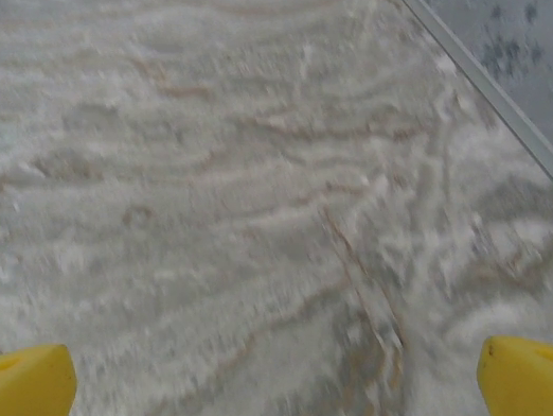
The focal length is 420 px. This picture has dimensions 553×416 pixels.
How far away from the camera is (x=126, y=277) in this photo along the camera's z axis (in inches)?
7.59

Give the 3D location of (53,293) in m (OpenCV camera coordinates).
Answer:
(-0.101, 0.039, 0.186)

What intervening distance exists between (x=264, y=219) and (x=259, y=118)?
70 millimetres

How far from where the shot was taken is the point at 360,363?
0.181 meters

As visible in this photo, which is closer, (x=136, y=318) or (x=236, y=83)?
(x=136, y=318)

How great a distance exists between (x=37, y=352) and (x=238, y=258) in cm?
12.3

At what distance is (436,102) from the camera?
0.271 metres

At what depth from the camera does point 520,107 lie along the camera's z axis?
0.342m

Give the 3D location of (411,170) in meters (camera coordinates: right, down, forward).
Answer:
(0.078, -0.022, 0.239)

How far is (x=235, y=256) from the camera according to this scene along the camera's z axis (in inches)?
7.98

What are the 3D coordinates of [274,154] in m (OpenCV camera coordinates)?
(-0.001, -0.031, 0.238)

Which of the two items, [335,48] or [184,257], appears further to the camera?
[335,48]

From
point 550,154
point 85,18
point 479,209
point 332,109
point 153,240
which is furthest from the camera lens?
point 550,154

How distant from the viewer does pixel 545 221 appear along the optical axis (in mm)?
228

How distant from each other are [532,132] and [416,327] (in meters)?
0.234

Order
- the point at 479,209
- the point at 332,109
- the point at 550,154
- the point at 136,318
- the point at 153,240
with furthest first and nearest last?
the point at 550,154 → the point at 332,109 → the point at 479,209 → the point at 153,240 → the point at 136,318

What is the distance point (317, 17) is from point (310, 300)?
0.720 feet

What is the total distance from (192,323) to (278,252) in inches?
2.08

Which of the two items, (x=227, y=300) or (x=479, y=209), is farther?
(x=479, y=209)

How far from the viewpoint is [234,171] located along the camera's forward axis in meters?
0.229

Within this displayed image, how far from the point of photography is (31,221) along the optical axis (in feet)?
0.668

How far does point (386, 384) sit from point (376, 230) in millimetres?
75

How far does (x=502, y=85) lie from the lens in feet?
1.162
